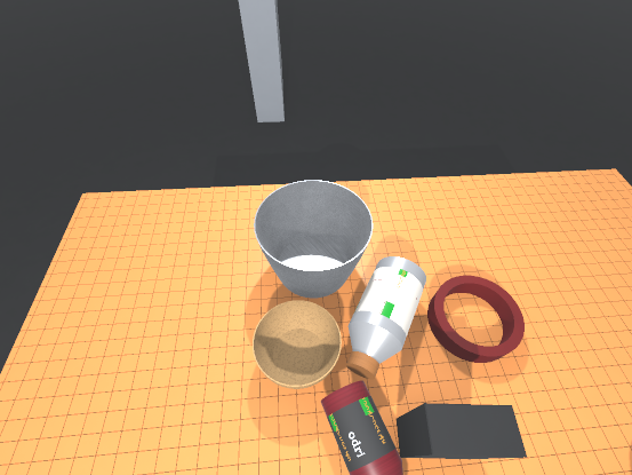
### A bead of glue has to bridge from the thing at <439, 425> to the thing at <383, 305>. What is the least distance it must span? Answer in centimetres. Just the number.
3.9

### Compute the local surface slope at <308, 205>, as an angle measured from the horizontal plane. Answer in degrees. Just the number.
80

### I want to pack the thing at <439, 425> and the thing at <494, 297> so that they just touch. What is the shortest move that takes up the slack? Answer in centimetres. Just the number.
6.2

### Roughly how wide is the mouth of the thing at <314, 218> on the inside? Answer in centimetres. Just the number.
12.2

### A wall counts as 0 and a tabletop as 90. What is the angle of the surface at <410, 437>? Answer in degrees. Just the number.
0

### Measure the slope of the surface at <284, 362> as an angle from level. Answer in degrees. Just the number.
0

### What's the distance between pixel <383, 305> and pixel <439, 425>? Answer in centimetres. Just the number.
11.7

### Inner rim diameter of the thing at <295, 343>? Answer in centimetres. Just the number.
8.4

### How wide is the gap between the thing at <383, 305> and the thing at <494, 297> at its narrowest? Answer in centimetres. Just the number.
1.6

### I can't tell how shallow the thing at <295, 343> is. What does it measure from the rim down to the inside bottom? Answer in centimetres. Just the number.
4.1

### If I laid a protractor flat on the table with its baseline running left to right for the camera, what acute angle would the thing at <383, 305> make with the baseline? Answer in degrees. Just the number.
63

